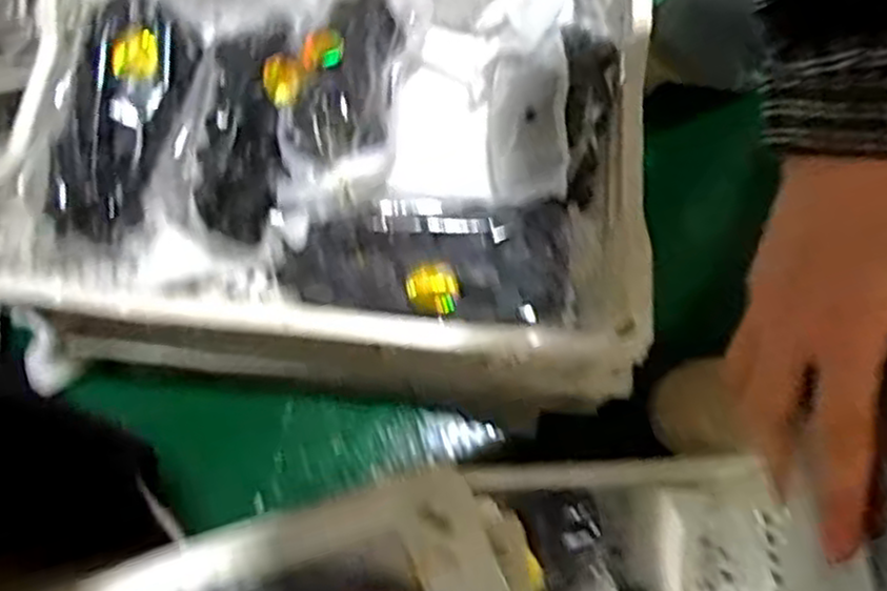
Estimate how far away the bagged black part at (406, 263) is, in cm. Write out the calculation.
Opposite edges: (282, 263), (569, 263)
Physical size: about 22.8 cm
Apparent size = 569 - 282 = 287 px
Focal length: about 800 px
Depth = focal length * physical size / apparent size = 800 * 22.8 / 287 = 63.6 cm
